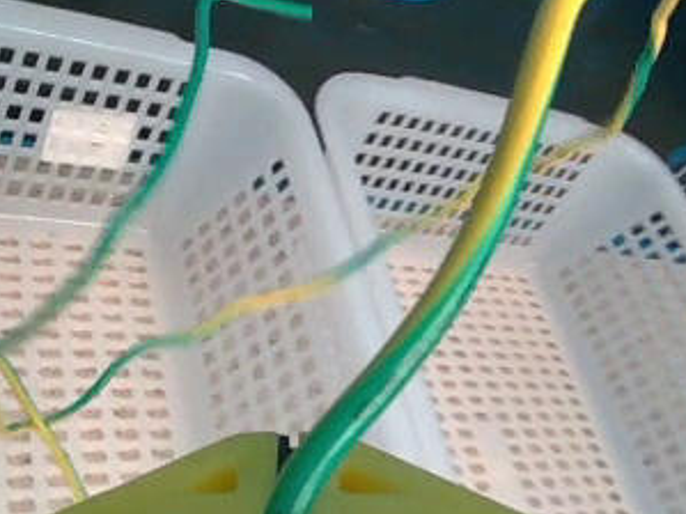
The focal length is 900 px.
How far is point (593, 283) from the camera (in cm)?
56.5
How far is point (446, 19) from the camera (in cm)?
47.9
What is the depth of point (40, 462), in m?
0.36
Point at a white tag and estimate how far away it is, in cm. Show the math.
Location: (95, 138)
Opposite edges: (46, 132), (130, 142)
Size in the image = sqrt((130 - 46)^2 + (142 - 132)^2) = 85 px
Actual size ≈ 3.9 cm
Distance from the camera = focal length * actual size / size in the image = 900 * 3.9 / 85 = 41.3 cm
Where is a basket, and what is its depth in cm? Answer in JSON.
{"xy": [613, 395], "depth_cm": 53.4}
